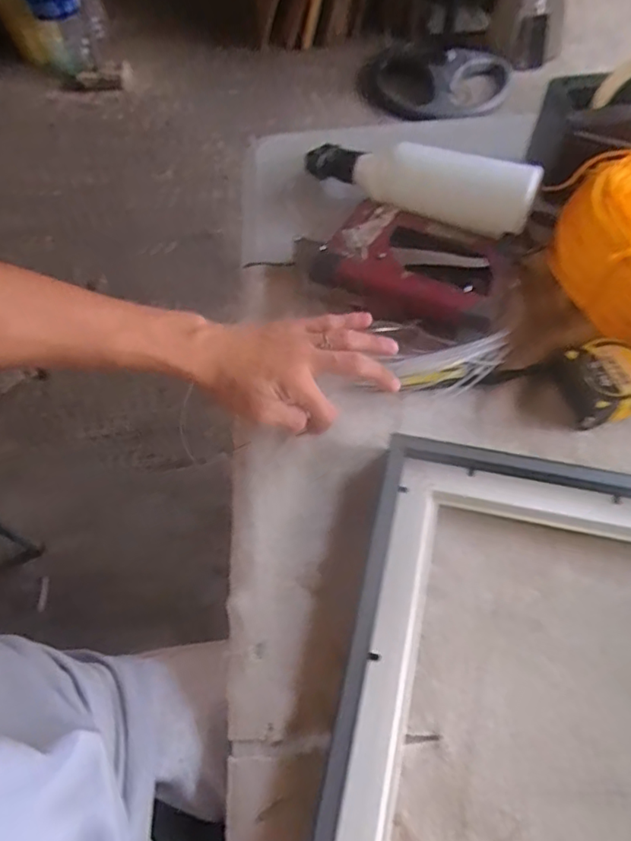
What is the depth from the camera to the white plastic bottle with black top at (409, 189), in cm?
53.9
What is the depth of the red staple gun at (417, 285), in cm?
51.0
